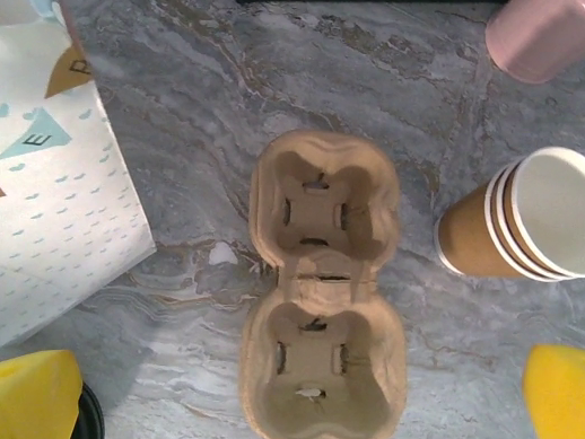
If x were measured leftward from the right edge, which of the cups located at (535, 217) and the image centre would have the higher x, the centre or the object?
The centre.
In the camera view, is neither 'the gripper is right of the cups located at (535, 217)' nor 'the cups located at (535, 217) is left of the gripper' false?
No.
